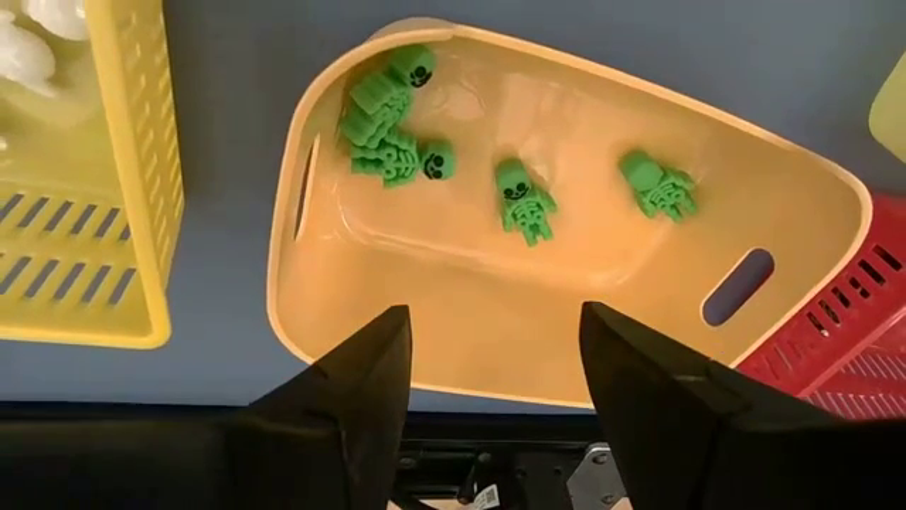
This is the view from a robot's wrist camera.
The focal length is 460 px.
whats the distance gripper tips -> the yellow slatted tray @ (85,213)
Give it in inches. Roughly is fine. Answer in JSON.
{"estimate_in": 6}
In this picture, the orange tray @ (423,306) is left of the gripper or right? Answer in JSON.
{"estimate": "left"}
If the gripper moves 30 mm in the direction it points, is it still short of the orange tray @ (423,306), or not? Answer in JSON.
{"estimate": true}
